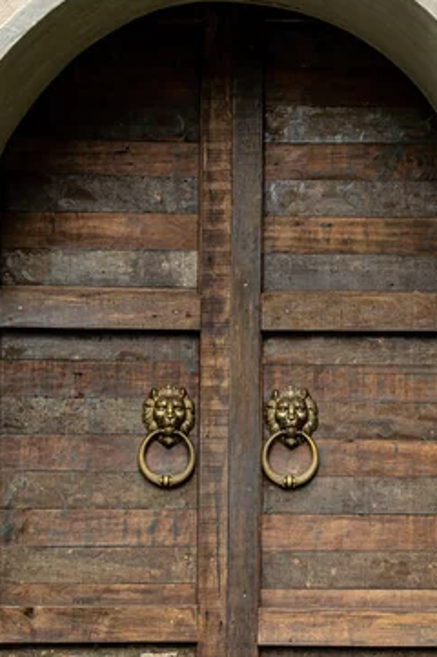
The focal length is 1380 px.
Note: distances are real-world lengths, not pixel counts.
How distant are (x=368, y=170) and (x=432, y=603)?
4.01ft

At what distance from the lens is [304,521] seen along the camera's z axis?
3837 mm

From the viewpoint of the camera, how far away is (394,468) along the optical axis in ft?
12.6

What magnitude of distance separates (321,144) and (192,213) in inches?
16.2

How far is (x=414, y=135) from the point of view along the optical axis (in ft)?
12.9

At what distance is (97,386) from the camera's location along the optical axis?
3868 mm

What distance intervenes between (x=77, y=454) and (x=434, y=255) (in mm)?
1142

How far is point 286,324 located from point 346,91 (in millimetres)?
684

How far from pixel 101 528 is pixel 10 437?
359 mm

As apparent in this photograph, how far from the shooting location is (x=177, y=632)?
3.79 metres

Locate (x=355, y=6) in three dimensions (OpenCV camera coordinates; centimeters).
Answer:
(36, -84, 367)

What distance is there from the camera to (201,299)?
3.86m

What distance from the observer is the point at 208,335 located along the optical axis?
12.7 ft

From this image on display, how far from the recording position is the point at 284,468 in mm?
3846

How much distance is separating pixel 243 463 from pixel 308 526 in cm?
26

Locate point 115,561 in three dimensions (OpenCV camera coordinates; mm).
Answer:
(-287, 648, 3825)

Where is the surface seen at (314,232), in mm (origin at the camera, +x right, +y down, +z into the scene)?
(268, -269, 3896)

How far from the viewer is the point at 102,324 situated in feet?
12.6
